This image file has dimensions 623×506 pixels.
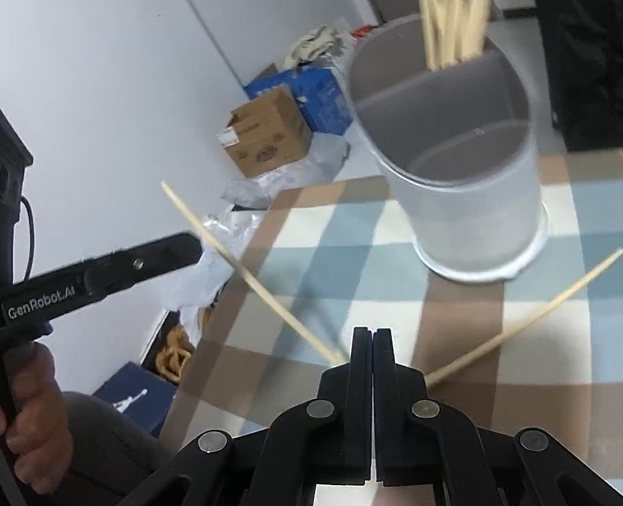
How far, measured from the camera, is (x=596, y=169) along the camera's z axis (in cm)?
24.1

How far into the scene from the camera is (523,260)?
0.712ft

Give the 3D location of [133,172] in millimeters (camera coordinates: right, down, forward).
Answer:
(-576, -246, 983)

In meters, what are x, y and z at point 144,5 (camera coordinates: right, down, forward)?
(-0.640, -0.850, 0.901)

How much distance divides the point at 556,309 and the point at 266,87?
1342 millimetres

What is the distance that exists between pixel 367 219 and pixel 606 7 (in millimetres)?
353

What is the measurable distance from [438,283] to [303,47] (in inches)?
54.92

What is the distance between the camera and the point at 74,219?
2.745 feet

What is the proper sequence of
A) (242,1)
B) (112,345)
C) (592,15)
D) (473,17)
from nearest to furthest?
(473,17)
(592,15)
(112,345)
(242,1)

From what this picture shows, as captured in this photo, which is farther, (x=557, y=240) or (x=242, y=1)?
(x=242, y=1)

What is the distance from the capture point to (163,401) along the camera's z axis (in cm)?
74.5

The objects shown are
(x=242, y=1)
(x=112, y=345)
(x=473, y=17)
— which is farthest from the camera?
(x=242, y=1)

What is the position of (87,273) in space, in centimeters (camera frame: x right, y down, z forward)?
(-9.1, 0.8, 12.0)

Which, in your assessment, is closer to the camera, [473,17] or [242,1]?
[473,17]

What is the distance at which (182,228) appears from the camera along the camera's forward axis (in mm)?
1139

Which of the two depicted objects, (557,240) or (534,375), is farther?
(557,240)

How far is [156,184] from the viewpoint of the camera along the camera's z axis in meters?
1.052

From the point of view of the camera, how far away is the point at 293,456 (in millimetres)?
64

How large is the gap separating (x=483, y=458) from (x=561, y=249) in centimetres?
23.3

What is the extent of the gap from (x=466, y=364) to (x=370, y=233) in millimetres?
169

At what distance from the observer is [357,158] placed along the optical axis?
1.263 meters

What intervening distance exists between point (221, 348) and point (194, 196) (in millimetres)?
942

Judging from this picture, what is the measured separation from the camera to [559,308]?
0.636 ft
